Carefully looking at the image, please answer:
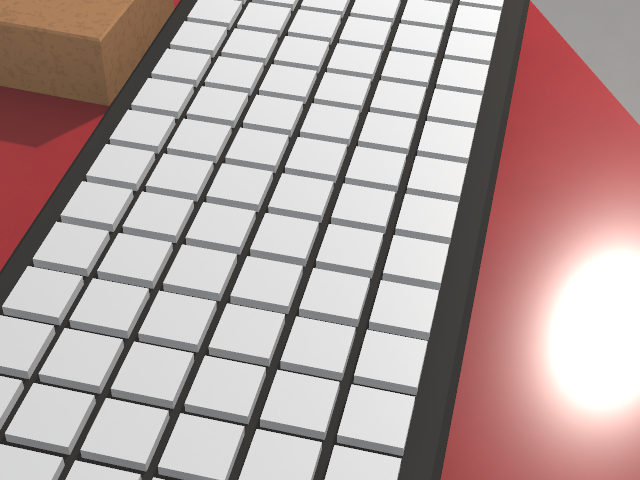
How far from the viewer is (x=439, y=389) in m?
0.27

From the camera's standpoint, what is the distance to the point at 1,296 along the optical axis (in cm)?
29.1

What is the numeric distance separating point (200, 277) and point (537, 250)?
10.7 cm

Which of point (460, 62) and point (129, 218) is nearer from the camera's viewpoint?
point (129, 218)

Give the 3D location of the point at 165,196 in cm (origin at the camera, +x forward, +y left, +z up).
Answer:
(31.8, 4.6, 1.3)

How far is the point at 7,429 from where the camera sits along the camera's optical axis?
0.25 meters

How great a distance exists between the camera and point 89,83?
1.229 ft

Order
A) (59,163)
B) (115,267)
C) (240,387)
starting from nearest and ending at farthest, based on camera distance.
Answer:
(240,387), (115,267), (59,163)

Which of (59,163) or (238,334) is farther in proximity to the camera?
(59,163)

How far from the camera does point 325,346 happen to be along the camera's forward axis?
10.84 inches

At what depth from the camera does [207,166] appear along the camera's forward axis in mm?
329

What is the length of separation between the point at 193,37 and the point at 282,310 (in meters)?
0.14

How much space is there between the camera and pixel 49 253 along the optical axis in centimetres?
29.9

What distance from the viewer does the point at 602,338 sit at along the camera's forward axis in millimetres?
304

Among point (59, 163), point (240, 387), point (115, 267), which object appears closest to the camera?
point (240, 387)

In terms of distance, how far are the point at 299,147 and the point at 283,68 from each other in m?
0.04

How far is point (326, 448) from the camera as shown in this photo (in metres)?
0.26

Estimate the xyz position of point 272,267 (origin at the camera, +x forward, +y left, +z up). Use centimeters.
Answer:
(29.7, 1.3, -0.8)

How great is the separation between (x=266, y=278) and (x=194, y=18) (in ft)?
0.46

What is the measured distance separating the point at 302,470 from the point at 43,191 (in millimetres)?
148

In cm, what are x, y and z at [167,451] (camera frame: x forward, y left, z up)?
(25.0, 3.5, -4.9)
